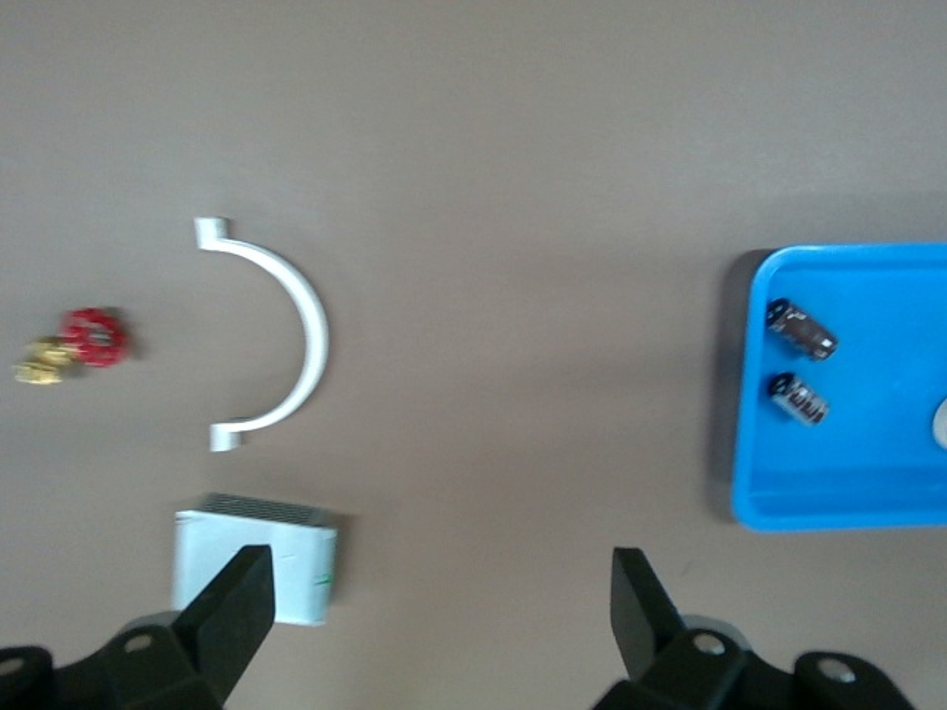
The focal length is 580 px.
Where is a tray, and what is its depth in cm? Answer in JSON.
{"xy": [869, 466], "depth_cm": 55.5}
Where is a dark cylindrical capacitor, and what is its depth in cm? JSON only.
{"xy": [790, 392], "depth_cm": 50.6}
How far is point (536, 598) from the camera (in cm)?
56.7
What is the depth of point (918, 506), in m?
0.543
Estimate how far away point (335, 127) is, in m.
0.464
